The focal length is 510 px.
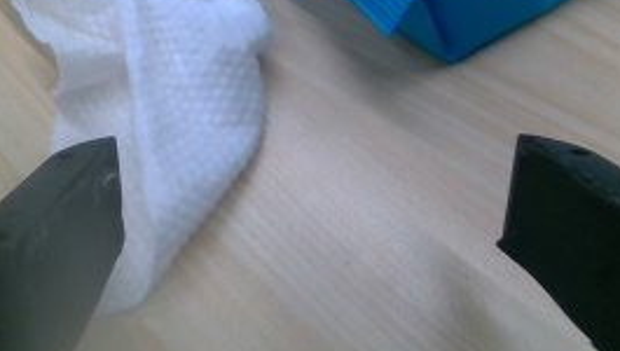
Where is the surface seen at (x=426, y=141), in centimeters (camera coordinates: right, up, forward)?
(3.3, 1.0, 14.7)

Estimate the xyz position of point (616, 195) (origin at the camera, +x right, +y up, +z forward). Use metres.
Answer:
(0.043, -0.003, 0.075)

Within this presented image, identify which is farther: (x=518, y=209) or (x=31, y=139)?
(x=31, y=139)

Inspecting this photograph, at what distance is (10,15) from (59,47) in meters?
0.048

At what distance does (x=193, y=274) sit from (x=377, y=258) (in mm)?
48

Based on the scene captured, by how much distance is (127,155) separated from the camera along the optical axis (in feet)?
0.485

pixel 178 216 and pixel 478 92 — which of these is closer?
pixel 178 216

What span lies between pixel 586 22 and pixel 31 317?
0.170 m

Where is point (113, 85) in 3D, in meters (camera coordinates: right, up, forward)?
(-0.064, 0.029, 0.160)

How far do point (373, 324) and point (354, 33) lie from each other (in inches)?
3.57

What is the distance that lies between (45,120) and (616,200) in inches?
6.08

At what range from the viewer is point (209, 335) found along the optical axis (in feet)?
0.418

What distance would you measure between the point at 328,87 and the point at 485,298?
0.073m

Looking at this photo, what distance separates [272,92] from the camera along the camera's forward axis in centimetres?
15.8

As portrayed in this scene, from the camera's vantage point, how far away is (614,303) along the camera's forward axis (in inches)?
3.02

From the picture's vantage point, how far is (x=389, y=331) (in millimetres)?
126

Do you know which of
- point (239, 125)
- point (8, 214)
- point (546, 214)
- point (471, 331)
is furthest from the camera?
point (239, 125)

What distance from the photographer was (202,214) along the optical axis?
13.6 cm

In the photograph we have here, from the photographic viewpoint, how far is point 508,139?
146 millimetres

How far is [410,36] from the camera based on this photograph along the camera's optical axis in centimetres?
15.4

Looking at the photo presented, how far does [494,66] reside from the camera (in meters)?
0.157

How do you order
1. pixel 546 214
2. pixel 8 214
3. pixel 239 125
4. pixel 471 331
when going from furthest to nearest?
pixel 239 125, pixel 471 331, pixel 546 214, pixel 8 214

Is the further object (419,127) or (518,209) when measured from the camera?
(419,127)
